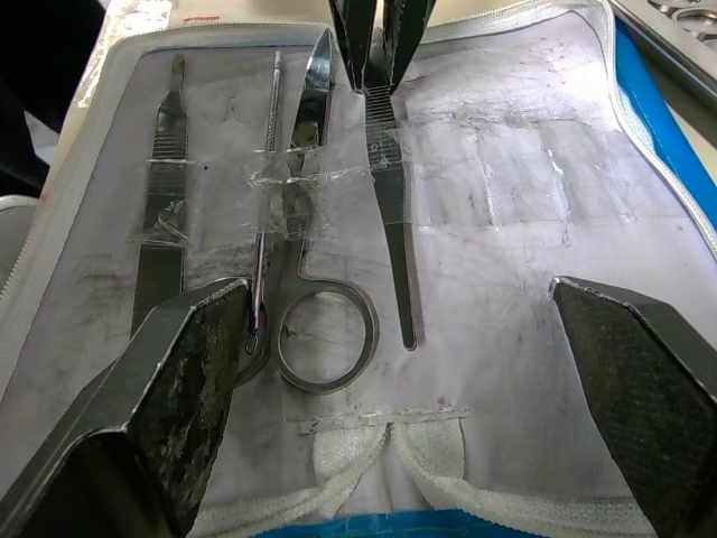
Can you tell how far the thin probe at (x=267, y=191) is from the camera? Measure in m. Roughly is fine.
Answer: About 0.13m.
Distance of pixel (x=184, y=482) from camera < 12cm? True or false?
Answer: true
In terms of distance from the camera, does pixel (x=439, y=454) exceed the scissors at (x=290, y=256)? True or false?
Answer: false
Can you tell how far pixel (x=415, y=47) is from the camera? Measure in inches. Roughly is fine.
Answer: Looks like 5in.
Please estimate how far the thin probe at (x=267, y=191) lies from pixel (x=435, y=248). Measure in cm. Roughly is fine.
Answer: Approximately 5cm.
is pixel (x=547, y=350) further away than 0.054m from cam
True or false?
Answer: true
